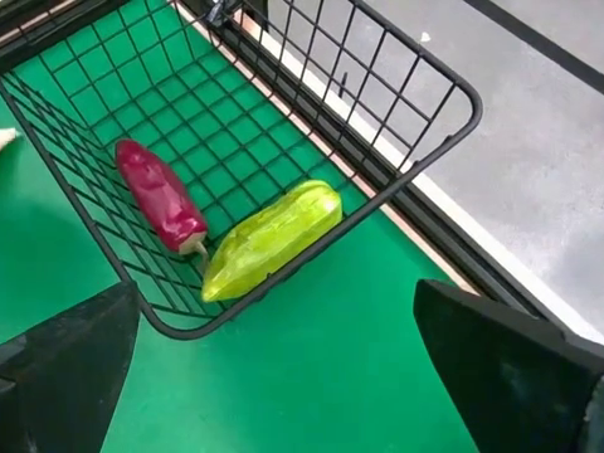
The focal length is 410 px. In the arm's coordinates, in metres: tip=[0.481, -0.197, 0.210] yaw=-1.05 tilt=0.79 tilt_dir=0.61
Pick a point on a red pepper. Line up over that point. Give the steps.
Red pepper: pixel (171, 213)
Where the gripper would land: (285, 372)
Gap right in the picture ≈ -0.085 m
Gap up in the picture ≈ 0.115 m
Picture right, in the arm's axes = (cos(yaw), sin(yaw)) = (cos(-1.05), sin(-1.05)) = (0.498, -0.867)
Picture up, in the arm's axes = (-sin(yaw), cos(yaw)) = (0.867, 0.498)
Move = gap right · picture right + gap up · picture up = -0.085 · (0.498, -0.867) + 0.115 · (0.867, 0.498) = (0.057, 0.131) m
Goal = tip + move = (0.481, -0.197) + (0.057, 0.131) = (0.538, -0.066) m
Length of the move = √(0.057² + 0.131²) = 0.143 m
Lined up before moving (within 0.02 m)? 0.143 ≥ 0.02, so no
